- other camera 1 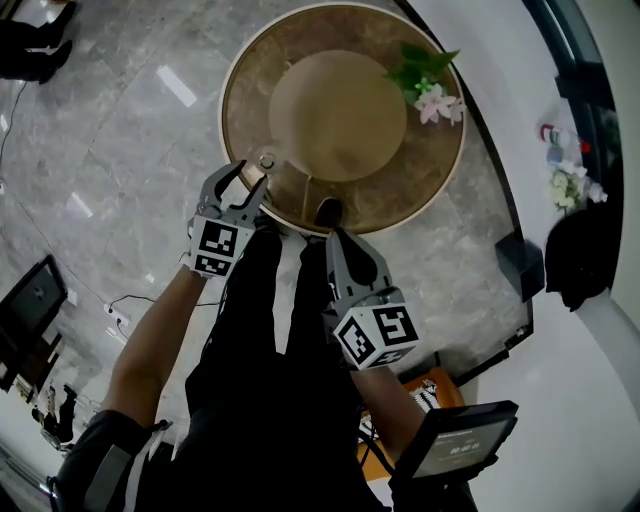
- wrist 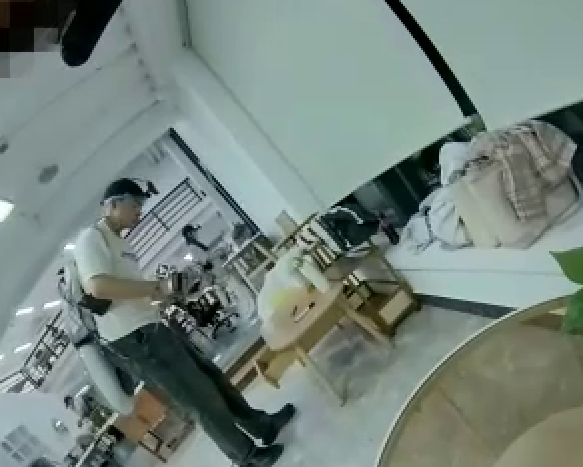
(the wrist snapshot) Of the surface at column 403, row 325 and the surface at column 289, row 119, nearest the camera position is the surface at column 403, row 325.
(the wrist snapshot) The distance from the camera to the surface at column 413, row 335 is 1.45 meters.
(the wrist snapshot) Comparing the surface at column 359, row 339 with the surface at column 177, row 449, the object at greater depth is the surface at column 177, row 449.
